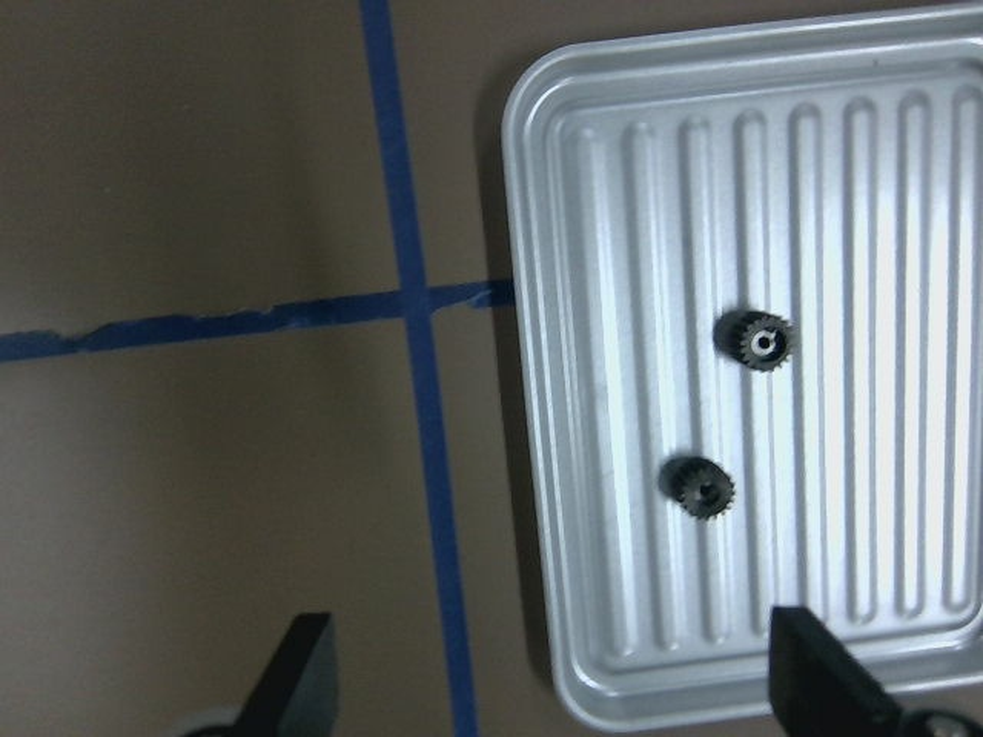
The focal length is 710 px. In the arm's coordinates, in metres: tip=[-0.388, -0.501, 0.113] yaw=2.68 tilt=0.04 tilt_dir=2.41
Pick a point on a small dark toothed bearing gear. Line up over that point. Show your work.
Small dark toothed bearing gear: pixel (701, 484)
Where the gripper would land: (513, 478)
Gap right in the picture ≈ 0.071 m
Gap up in the picture ≈ -0.001 m
Picture right, in the arm's axes = (cos(yaw), sin(yaw)) = (cos(2.68), sin(2.68)) = (-0.895, 0.445)
Picture up, in the arm's axes = (-sin(yaw), cos(yaw)) = (-0.445, -0.895)
Move = gap right × picture right + gap up × picture up = 0.071 × (-0.895, 0.445) + (-0.001) × (-0.445, -0.895) = (-0.063, 0.032) m
Goal = tip + move = (-0.388, -0.501) + (-0.063, 0.032) = (-0.451, -0.469) m
Length of the move = √((-0.063)² + 0.032²) = 0.071 m
Lined up before the move (within 0.02 m)? 0.071 ≥ 0.02, so no
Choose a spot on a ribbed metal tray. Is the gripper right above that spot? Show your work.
Ribbed metal tray: pixel (776, 168)
Where the gripper would land: (513, 478)
Gap right in the picture ≈ 0.098 m
Gap up in the picture ≈ 0.116 m
Picture right, in the arm's axes = (cos(yaw), sin(yaw)) = (cos(2.68), sin(2.68)) = (-0.895, 0.445)
Picture up, in the arm's axes = (-sin(yaw), cos(yaw)) = (-0.445, -0.895)
Move = gap right × picture right + gap up × picture up = 0.098 × (-0.895, 0.445) + 0.116 × (-0.445, -0.895) = (-0.139, -0.060) m
Goal = tip + move = (-0.388, -0.501) + (-0.139, -0.060) = (-0.527, -0.561) m
Length of the move = √((-0.139)² + (-0.060)²) = 0.151 m
Lined up (within 0.02 m)? 0.151 ≥ 0.02, so no
